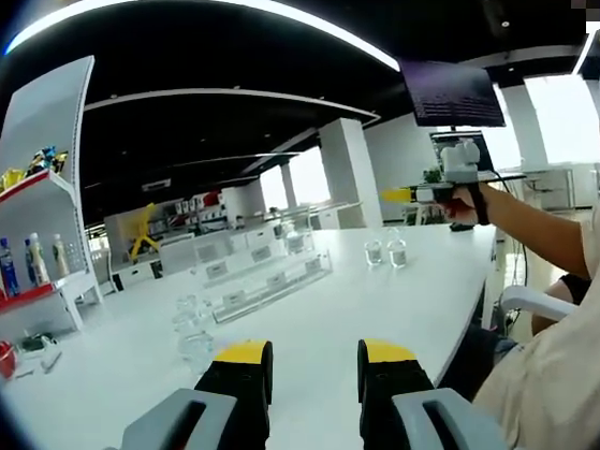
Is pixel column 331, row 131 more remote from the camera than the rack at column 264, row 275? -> Yes.
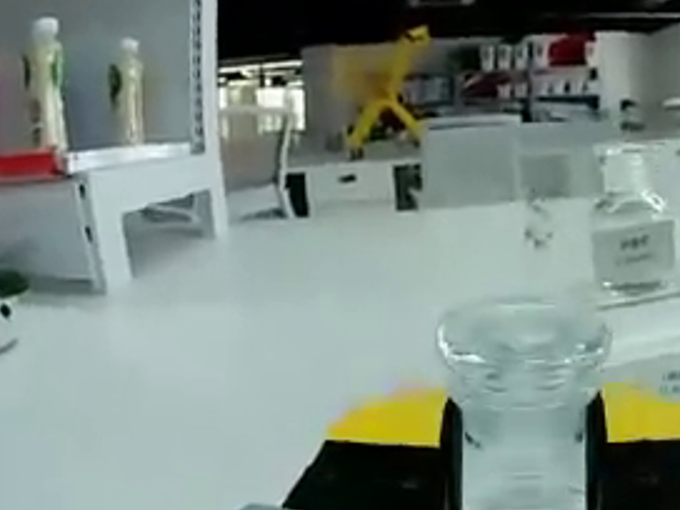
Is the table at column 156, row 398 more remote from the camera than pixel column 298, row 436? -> Yes.
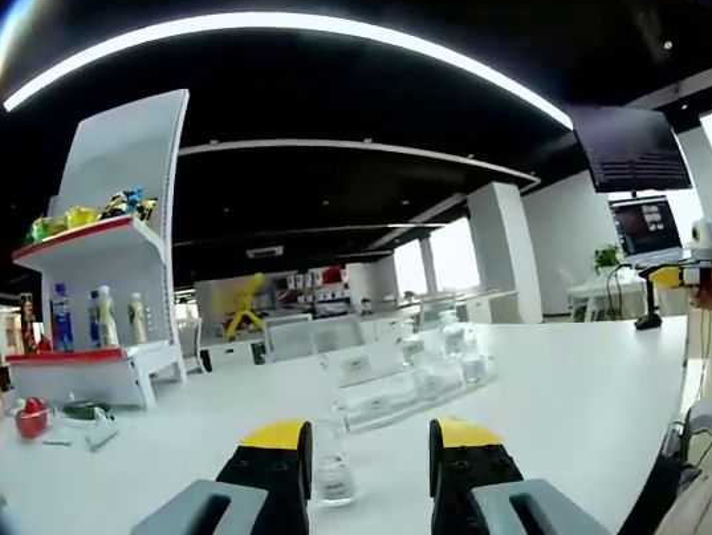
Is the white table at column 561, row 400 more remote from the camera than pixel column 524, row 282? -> No.
